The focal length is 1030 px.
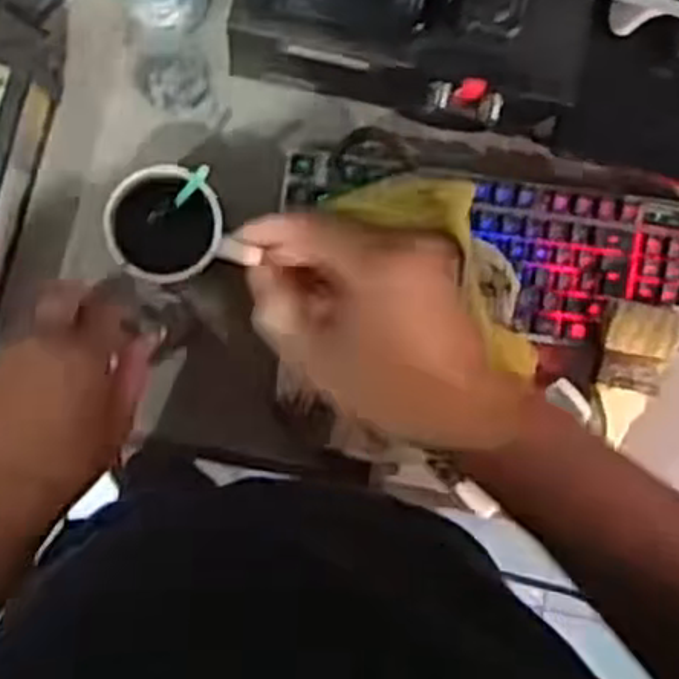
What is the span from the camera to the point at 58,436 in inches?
22.33

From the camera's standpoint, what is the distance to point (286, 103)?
0.816 m

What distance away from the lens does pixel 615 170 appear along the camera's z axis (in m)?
0.831

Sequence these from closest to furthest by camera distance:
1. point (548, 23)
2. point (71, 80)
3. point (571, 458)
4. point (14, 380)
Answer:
point (571, 458)
point (14, 380)
point (548, 23)
point (71, 80)

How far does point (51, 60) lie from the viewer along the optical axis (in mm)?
812

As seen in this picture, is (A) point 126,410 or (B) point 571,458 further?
(A) point 126,410

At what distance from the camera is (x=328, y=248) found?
0.496 metres

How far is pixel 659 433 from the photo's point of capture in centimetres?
83.4

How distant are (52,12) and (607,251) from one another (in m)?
0.487

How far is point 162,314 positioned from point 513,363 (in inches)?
10.04

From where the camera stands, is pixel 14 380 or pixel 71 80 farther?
pixel 71 80

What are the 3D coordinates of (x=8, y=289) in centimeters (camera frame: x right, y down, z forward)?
(-26.0, -3.9, 80.6)

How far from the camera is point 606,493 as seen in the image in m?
0.479

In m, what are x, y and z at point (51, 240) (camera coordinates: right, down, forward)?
(-0.230, -0.079, 0.814)

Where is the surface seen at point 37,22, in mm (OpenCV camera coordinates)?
(-239, -251, 793)

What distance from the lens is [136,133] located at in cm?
82.2

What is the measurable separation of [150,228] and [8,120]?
0.417 feet

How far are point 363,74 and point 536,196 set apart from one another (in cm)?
20.1

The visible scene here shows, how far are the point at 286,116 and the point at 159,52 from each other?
0.373 ft

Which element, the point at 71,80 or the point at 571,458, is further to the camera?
the point at 71,80

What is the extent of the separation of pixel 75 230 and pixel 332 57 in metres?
0.261

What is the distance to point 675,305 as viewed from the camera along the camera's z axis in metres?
0.835

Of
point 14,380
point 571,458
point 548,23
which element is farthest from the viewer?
point 548,23
